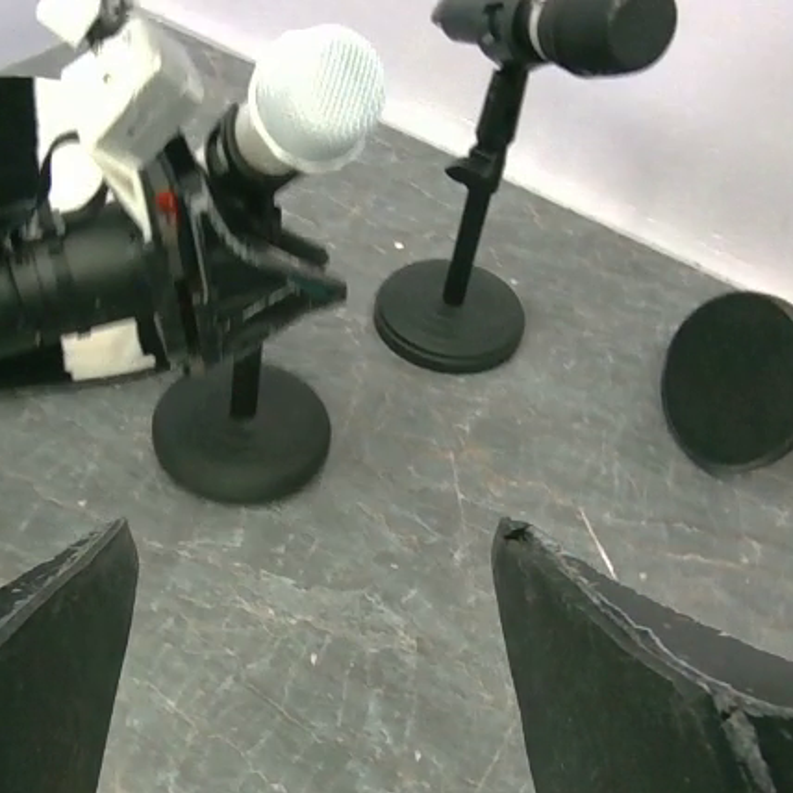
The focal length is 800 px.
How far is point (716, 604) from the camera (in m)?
0.47
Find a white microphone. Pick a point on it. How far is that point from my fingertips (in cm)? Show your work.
Where the fingertips would meet: at (313, 537), depth ≈ 15.0 cm
White microphone: at (301, 125), depth ≈ 30.1 cm
Ahead = object depth - fingertip depth = 30.1 - 15.0 = 15.1 cm
Right of the fingertips ≈ -0.6 cm
Down from the fingertips ≈ -13.8 cm
Total distance = √(ahead² + right² + down²) = √(15.1² + (-0.6)² + (-13.8)²) = 20.5 cm
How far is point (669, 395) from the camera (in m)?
0.55
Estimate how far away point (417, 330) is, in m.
0.57
